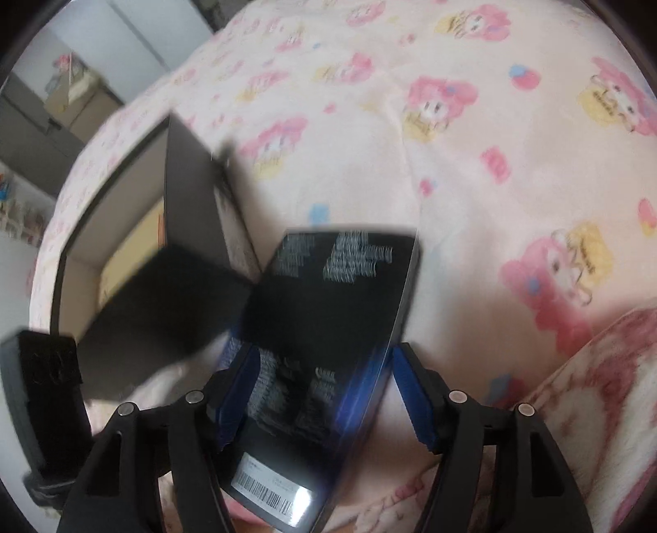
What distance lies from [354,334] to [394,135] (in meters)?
0.178

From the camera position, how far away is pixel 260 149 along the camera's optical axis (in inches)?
9.55

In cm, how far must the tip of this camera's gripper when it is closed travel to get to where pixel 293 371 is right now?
2.2

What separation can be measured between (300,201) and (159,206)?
197mm

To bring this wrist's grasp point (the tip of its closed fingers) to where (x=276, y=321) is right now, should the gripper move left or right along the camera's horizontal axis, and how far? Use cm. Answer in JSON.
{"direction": "left", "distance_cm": 2.8}

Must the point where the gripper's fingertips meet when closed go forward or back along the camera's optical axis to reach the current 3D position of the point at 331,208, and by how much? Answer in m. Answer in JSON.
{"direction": "forward", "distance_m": 0.060}

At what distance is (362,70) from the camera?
0.231m

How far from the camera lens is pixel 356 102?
0.220m

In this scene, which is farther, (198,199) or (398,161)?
(398,161)

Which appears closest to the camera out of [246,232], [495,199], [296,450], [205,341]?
[296,450]

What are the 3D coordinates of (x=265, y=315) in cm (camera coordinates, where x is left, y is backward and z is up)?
(3.4, -14.1, -2.0)

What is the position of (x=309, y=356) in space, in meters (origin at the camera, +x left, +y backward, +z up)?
(0.008, -0.120, -0.037)

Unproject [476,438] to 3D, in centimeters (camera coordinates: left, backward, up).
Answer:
(-4.2, -5.1, -4.4)

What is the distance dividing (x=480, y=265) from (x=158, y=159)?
0.339 metres

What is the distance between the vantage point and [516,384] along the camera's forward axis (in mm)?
93

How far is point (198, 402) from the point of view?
2.69 inches

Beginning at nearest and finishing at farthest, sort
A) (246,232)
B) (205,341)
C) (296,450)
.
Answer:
(296,450) → (205,341) → (246,232)

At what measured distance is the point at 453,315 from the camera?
0.117m

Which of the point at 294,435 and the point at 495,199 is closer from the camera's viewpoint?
the point at 294,435

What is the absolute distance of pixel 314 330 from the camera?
0.125 metres

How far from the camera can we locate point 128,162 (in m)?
0.213

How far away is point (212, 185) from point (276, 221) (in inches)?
2.62

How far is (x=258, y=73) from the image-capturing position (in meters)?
0.319

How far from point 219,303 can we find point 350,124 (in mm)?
201

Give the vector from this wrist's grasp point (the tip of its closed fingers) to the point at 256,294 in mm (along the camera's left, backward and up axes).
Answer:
(43, -21, 27)

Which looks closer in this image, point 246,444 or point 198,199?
point 246,444

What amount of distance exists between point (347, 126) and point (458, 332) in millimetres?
208
